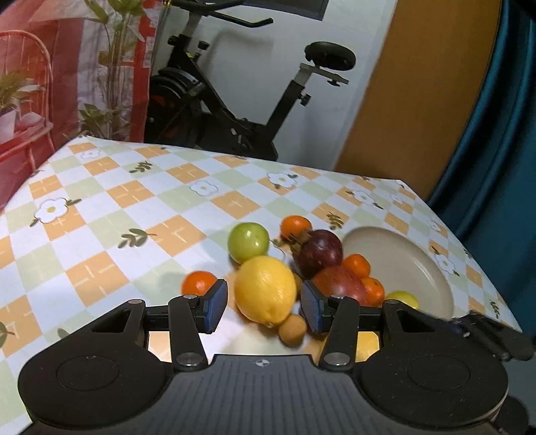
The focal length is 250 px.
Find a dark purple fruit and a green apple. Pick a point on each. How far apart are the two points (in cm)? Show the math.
Dark purple fruit: pixel (319, 252), depth ≈ 25.4 cm
Green apple: pixel (249, 241), depth ≈ 26.0 cm
Gap across the image ≈ 7.4 cm
Depth gap = 26.0 − 25.4 = 0.6 cm
Distance = √(gap across the image² + depth gap²) = √(7.4² + 0.6²) = 7.4 cm
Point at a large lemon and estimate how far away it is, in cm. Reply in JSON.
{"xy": [264, 293], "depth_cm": 20.2}
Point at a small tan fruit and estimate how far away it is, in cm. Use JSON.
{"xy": [293, 329], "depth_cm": 20.8}
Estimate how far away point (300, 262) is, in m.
0.262
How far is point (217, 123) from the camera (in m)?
1.069
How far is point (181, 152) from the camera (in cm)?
45.9
